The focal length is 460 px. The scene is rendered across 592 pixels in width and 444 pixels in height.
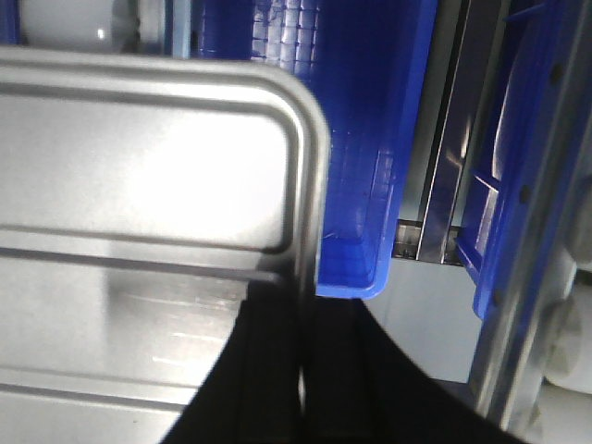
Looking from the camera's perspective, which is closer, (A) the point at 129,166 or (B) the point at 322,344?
(B) the point at 322,344

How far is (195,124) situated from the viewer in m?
0.111

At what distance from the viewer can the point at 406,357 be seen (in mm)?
87

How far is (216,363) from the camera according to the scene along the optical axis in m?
0.085

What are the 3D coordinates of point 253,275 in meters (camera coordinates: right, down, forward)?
(-0.011, 0.018, 0.121)

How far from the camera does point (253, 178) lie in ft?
0.374

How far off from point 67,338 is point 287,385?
82mm

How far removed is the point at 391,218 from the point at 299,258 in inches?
16.00

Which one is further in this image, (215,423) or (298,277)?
(298,277)

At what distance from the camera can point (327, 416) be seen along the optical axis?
74 millimetres

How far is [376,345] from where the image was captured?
0.295 ft

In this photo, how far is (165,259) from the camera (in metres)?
0.122

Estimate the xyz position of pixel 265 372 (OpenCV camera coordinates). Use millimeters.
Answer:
(-6, 30, 83)

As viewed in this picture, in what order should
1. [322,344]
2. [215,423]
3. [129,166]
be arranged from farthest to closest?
[129,166], [322,344], [215,423]

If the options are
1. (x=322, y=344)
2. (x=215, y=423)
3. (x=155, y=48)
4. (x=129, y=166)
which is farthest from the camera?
(x=155, y=48)

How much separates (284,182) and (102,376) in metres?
0.080

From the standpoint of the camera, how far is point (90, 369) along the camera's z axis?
13.4 centimetres

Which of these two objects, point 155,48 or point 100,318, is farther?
point 155,48

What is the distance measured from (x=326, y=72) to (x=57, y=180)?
568mm

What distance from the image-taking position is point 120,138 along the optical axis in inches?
4.44

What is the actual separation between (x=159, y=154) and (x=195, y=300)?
0.134ft

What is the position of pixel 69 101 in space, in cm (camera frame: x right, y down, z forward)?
(-5.5, -2.5, 11.1)

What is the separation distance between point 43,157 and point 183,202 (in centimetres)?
3.6
